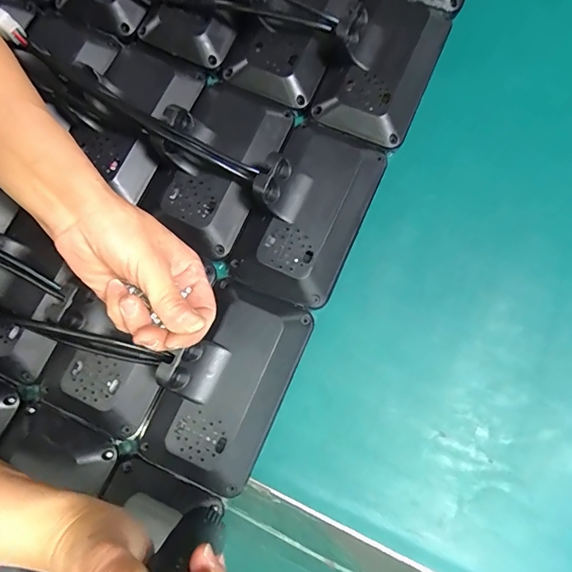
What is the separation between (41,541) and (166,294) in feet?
0.474

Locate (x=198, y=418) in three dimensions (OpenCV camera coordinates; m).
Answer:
(-0.067, 0.102, 0.330)

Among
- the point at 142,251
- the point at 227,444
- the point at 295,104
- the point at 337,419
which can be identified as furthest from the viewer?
the point at 295,104

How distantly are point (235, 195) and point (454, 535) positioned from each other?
12.94 inches

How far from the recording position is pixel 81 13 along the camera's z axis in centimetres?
43.4

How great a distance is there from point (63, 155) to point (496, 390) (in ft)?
1.219

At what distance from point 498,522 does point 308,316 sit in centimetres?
22.2

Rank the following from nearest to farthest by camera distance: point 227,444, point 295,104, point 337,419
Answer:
point 227,444, point 337,419, point 295,104

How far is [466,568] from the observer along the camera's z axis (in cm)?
33.2

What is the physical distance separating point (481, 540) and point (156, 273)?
321mm

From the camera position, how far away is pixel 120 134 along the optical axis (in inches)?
14.91

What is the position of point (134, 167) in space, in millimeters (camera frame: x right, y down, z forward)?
(-137, -107, 387)

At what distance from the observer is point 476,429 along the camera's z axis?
35.2 centimetres

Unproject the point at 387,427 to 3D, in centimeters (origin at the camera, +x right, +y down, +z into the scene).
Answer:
(8.4, 11.7, 35.6)

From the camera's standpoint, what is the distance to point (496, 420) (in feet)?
1.159

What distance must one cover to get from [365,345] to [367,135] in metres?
0.191

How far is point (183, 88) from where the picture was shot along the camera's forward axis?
1.367 ft

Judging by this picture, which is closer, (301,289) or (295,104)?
(301,289)

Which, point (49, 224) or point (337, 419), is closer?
point (49, 224)

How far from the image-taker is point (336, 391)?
36.4 cm

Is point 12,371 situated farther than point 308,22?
No

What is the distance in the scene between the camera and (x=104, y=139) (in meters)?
0.381

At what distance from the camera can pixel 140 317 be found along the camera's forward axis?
27.5cm
